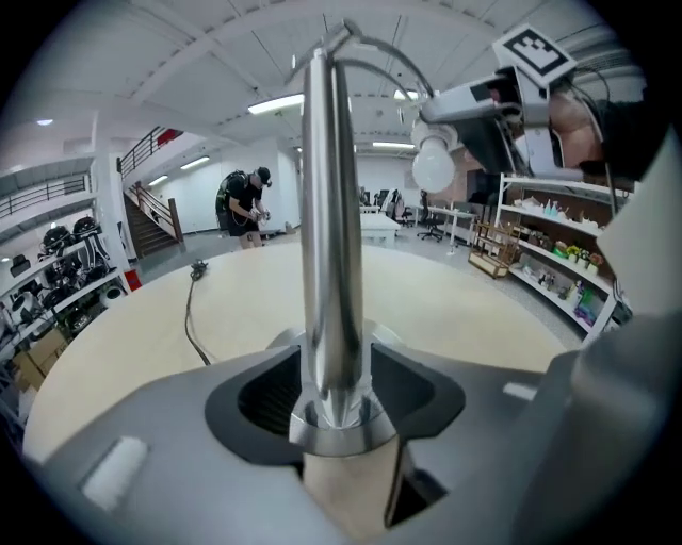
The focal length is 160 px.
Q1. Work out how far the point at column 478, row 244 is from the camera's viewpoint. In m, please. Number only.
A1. 2.605

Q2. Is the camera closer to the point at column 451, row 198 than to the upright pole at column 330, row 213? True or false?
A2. false

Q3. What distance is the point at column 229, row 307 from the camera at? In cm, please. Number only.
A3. 26.4

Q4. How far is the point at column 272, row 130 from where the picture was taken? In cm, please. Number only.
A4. 322.7

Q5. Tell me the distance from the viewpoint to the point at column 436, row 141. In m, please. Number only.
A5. 0.136

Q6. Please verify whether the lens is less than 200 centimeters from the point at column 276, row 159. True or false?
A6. false

